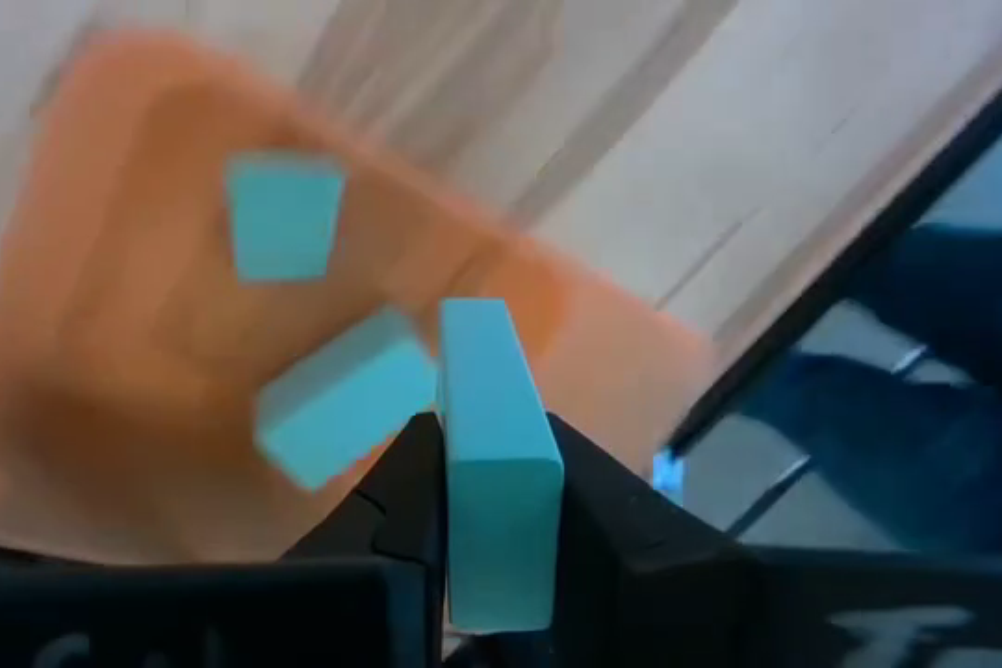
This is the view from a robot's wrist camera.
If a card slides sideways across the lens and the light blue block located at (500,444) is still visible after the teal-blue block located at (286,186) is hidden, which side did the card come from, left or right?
left
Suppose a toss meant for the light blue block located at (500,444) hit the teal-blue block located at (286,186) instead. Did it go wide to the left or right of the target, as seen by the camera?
left
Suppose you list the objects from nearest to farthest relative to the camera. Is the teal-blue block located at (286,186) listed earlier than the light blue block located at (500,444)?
no
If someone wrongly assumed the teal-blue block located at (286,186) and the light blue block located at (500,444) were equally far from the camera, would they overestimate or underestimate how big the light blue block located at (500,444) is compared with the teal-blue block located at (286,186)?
overestimate
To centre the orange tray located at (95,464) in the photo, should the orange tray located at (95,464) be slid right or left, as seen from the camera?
right
